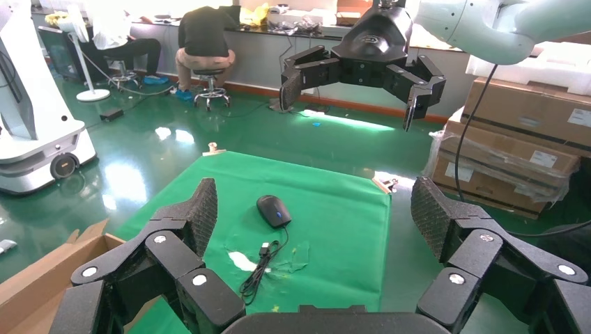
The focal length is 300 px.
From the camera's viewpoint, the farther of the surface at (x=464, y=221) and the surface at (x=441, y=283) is the surface at (x=464, y=221).
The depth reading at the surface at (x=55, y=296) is 515 millimetres.
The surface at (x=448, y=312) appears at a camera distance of 74 millimetres.
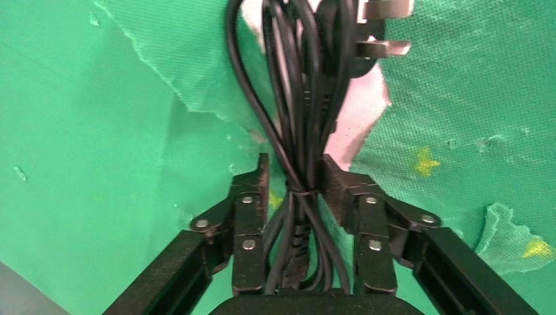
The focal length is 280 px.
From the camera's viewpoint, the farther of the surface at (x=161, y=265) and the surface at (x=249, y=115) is the surface at (x=249, y=115).
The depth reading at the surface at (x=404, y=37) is 125 millimetres.
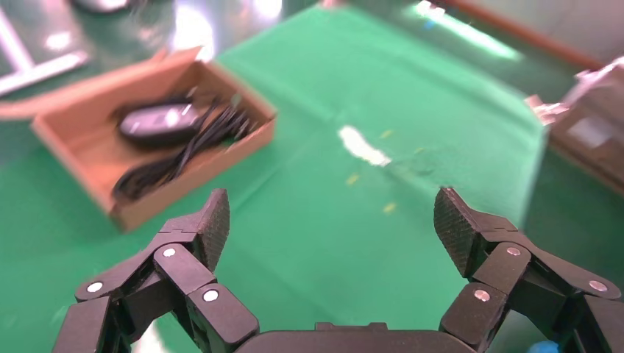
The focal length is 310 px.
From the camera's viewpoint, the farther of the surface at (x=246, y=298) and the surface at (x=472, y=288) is the surface at (x=246, y=298).
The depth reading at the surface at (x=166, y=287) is 101 millimetres.
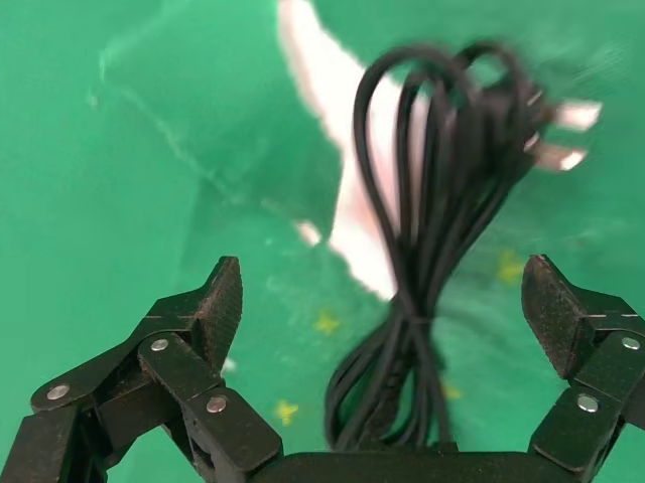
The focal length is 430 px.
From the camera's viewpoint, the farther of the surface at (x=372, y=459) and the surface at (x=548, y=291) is the surface at (x=548, y=291).
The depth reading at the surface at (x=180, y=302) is 127 millimetres.
